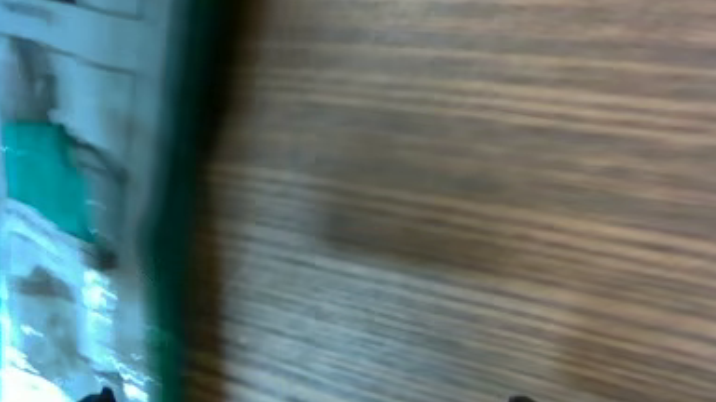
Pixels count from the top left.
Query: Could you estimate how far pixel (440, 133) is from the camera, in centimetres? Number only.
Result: 10.5
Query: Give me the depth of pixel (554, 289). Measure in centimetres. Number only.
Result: 10.5
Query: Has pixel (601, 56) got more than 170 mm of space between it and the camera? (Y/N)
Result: N.
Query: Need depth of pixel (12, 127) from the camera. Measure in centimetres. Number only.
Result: 12.9
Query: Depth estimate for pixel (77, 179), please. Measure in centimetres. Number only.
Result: 12.6
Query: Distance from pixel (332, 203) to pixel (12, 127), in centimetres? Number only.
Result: 7.5
